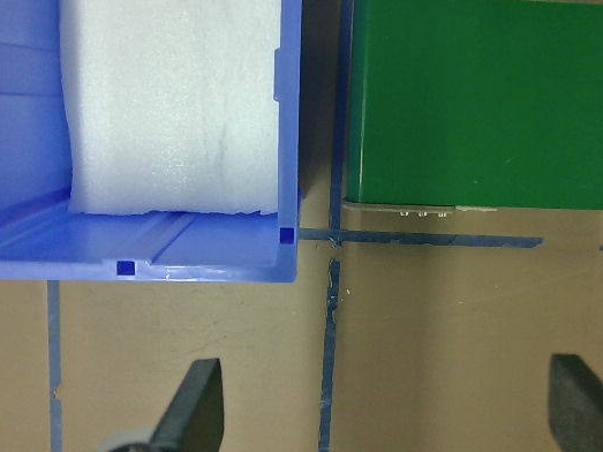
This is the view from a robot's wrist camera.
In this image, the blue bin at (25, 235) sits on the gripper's left.
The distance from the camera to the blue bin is 36.2 cm.
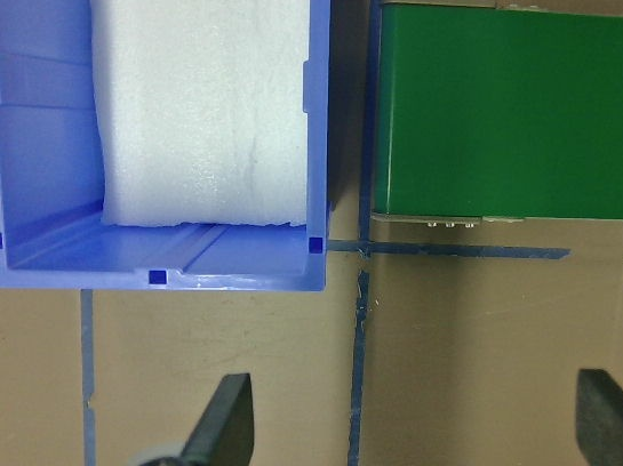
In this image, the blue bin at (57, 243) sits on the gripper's left.
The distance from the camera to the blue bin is 36.6 cm.
